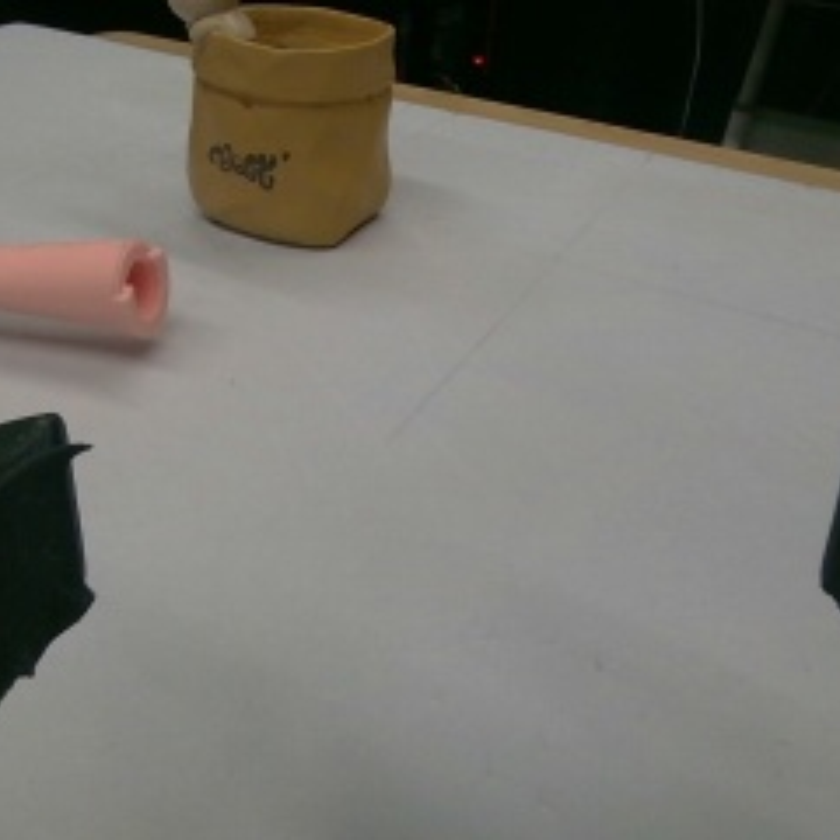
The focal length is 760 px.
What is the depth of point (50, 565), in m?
0.08
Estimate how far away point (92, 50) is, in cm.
54.4
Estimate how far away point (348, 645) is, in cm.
16.4
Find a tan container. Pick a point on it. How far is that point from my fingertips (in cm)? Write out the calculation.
Where the fingertips would meet: at (447, 464), depth ≈ 11.2 cm
Tan container: at (292, 89), depth ≈ 27.1 cm
Ahead = object depth - fingertip depth = 27.1 - 11.2 = 15.9 cm
Right of the fingertips ≈ -4.3 cm
Down from the fingertips ≈ -12.4 cm
Distance = sqrt(ahead^2 + right^2 + down^2) = sqrt(15.9^2 + (-4.3)^2 + (-12.4)^2) = 20.6 cm
